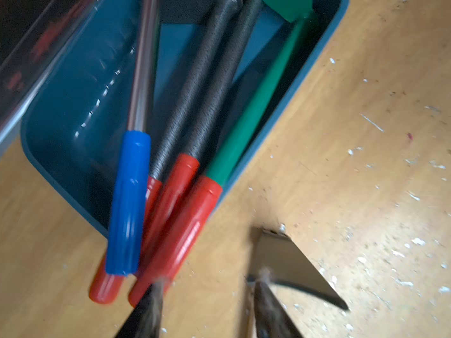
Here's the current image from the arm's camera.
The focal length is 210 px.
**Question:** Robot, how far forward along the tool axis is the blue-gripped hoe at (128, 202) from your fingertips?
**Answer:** roughly 3.3 inches

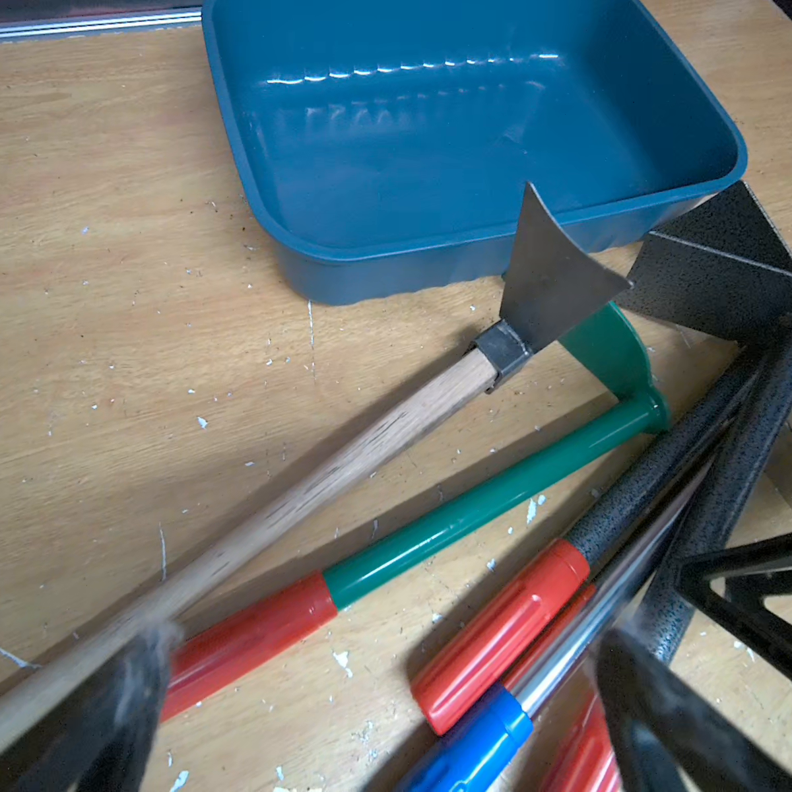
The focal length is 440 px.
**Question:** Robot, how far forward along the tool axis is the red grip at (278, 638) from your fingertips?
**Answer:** roughly 3.3 inches

